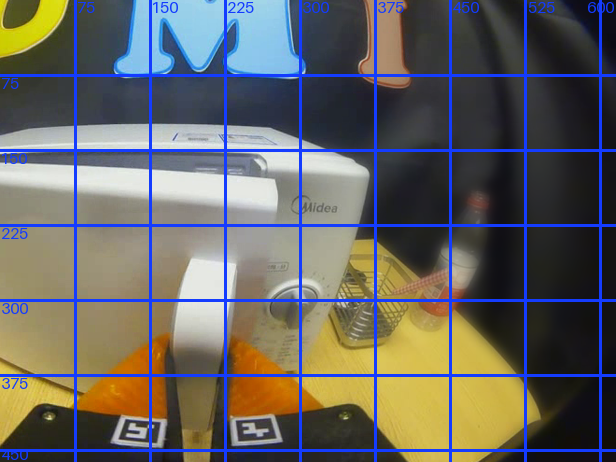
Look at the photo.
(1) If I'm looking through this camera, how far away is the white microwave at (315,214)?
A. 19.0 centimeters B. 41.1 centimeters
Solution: A
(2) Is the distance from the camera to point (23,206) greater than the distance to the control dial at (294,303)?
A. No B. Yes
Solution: A
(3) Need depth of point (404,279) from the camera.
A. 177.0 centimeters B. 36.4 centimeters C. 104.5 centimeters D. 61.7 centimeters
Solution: B
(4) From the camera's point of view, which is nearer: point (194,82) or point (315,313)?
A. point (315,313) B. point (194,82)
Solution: A
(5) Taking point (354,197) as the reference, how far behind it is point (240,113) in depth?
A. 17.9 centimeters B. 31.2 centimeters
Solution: B
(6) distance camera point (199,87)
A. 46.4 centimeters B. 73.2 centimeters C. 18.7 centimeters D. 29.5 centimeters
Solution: A
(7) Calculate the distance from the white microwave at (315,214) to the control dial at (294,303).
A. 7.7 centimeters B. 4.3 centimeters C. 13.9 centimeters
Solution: A
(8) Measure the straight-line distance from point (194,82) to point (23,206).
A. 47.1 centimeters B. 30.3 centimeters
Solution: A
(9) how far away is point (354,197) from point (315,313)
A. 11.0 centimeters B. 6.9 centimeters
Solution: A
